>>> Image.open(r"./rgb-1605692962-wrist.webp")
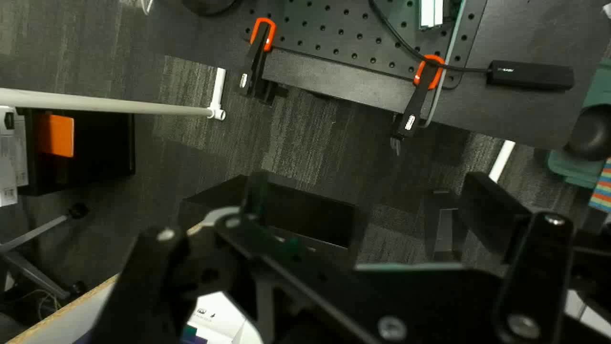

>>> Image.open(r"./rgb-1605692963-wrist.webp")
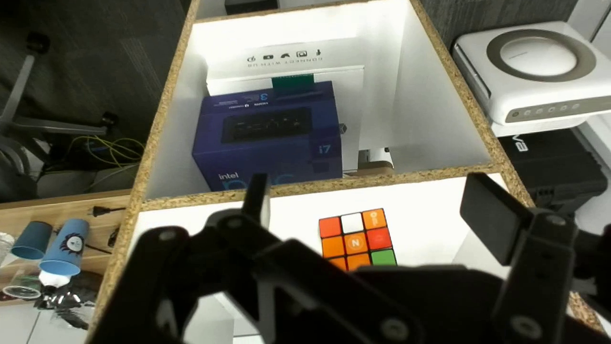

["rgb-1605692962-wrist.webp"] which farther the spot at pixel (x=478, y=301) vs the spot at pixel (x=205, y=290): The spot at pixel (x=205, y=290)
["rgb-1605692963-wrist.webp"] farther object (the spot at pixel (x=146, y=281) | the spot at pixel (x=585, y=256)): The spot at pixel (x=585, y=256)
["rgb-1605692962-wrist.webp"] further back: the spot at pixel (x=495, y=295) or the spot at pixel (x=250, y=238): The spot at pixel (x=250, y=238)
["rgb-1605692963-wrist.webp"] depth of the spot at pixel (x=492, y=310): 7 cm
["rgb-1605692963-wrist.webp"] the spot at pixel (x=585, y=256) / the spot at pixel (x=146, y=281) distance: 13 cm
